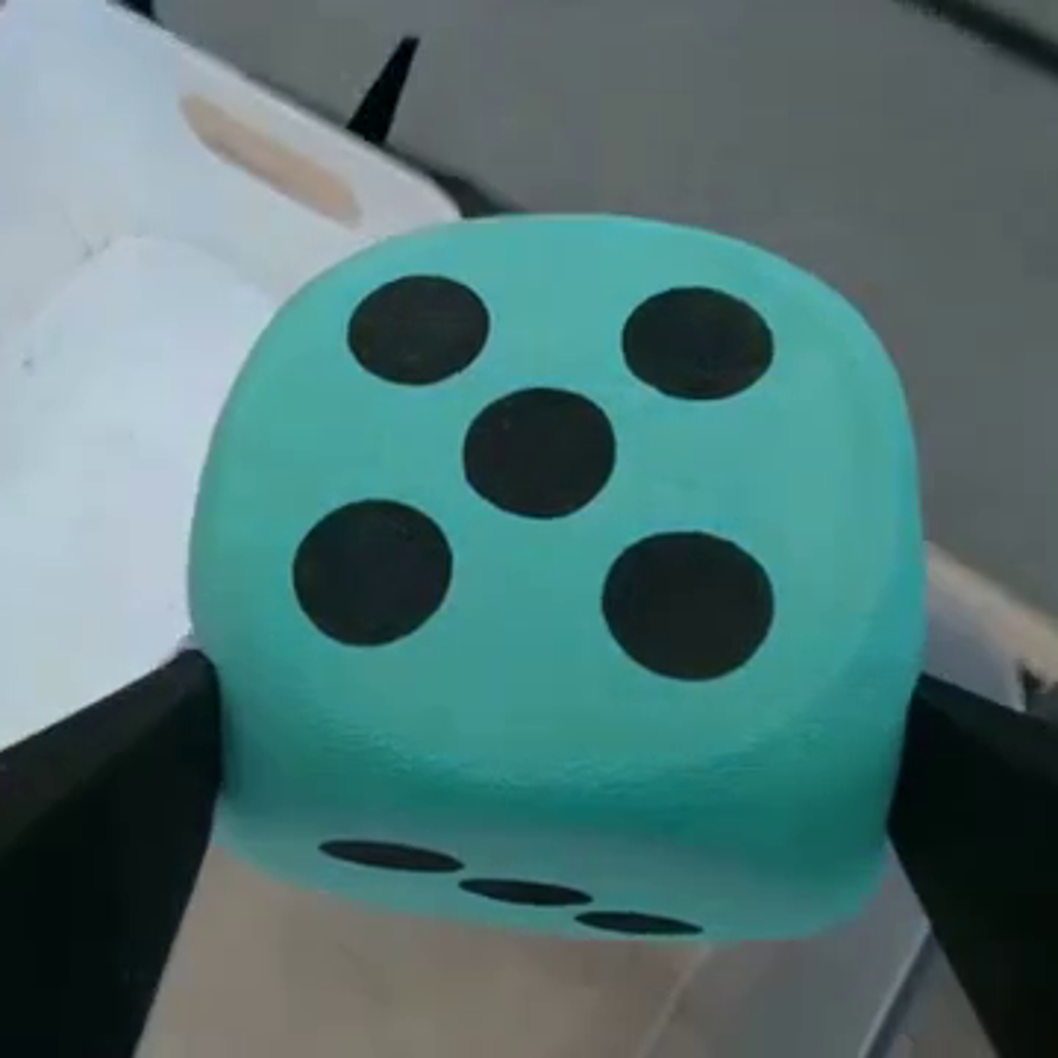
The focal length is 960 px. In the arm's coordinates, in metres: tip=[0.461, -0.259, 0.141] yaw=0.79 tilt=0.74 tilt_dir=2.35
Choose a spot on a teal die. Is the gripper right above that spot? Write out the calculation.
Teal die: at (559, 527)
Going straight down, the gripper lands at: (548, 693)
Offset right in the picture ≈ -0.001 m
Offset up in the picture ≈ 0.011 m
Picture right, in the arm's axes = (cos(yaw), sin(yaw)) = (cos(0.79), sin(0.79)) = (0.704, 0.710)
Picture up, in the arm's axes = (-sin(yaw), cos(yaw)) = (-0.710, 0.704)
Move = offset right * picture right + offset up * picture up = -0.001 * (0.704, 0.710) + 0.011 * (-0.710, 0.704) = (-0.009, 0.007) m
Goal = tip + move = (0.461, -0.259) + (-0.009, 0.007) = (0.452, -0.252) m
Length of the move = sqrt((-0.009)^2 + 0.007^2) = 0.011 m
Lined up (within 0.02 m)? 0.011 < 0.02, so yes
